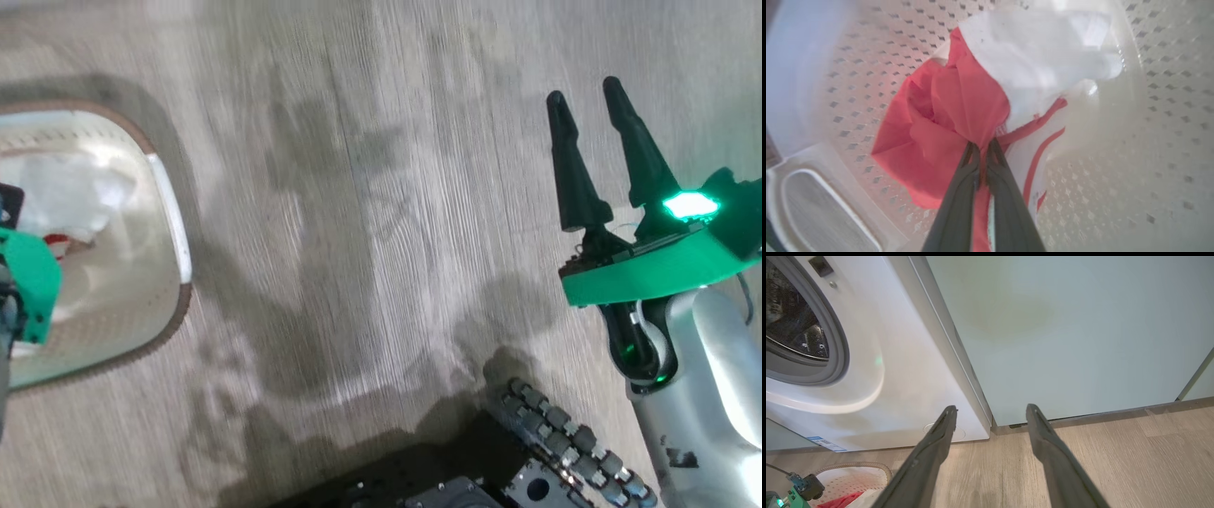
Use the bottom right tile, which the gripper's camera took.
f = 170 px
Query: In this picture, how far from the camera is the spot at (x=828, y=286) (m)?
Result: 0.206 metres
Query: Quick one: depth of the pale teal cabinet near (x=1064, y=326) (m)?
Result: 0.234 metres
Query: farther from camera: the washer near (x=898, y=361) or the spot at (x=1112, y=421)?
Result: The spot at (x=1112, y=421)
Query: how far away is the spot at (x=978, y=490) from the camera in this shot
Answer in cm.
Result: 41.9 centimetres
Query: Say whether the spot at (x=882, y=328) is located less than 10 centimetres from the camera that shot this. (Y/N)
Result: N
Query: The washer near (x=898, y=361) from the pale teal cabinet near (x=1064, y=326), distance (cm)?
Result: 26.0 centimetres
